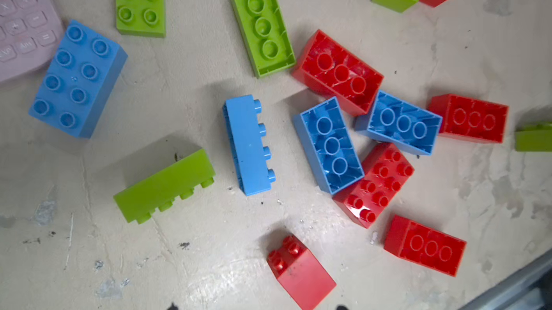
> Tell me if the red lego would slide into a 2 inches opening without touching the sides.
[a] Yes [b] No
[a] Yes
